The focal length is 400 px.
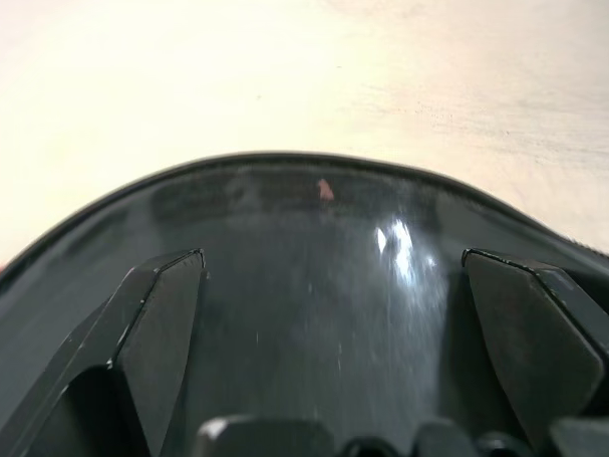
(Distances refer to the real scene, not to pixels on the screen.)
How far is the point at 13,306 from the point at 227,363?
0.199ft

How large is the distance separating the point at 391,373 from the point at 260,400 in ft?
0.10

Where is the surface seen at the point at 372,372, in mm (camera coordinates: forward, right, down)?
(92, 16, 34)

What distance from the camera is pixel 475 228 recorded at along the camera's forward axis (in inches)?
4.48

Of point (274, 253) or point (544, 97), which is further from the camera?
point (544, 97)

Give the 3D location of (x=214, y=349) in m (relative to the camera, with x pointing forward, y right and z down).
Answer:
(0.097, -0.022, 0.030)

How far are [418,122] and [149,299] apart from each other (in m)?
0.13

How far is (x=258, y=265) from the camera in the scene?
0.11 m

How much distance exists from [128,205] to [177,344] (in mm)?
60

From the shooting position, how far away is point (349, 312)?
0.10 metres

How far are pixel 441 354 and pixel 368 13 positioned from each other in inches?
8.31

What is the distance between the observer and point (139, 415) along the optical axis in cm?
6.2

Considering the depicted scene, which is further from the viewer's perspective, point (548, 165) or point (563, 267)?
point (548, 165)

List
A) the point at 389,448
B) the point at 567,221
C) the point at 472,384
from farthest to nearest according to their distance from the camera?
the point at 567,221 > the point at 472,384 > the point at 389,448

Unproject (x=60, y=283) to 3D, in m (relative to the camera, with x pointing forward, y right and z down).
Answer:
(0.108, -0.067, 0.015)

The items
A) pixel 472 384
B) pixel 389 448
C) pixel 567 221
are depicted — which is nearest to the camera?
pixel 389 448

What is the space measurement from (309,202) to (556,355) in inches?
2.98

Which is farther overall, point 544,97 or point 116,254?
point 544,97

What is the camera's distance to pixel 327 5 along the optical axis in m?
0.24

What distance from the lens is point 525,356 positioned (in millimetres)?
75

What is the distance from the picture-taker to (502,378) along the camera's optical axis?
0.08 metres

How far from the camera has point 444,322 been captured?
0.10 meters

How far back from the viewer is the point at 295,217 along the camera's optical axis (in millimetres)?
120
